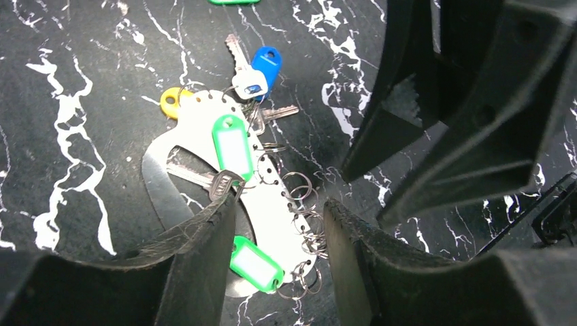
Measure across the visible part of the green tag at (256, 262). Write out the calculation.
Real size ≈ 2.0 cm
Endpoints: (244, 277), (264, 253)
Size in pixels = √((264 - 244)² + (277 - 253)²) = 31 px
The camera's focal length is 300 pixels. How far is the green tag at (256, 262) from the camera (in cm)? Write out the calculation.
Depth = focal length · real size / size in pixels = 300 · 2.0 / 31 = 19.4 cm
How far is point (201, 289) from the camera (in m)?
0.083
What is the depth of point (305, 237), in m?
0.224
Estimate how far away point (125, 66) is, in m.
0.189
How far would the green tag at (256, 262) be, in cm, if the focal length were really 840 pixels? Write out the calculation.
Depth = focal length · real size / size in pixels = 840 · 2.0 / 31 = 54.2 cm
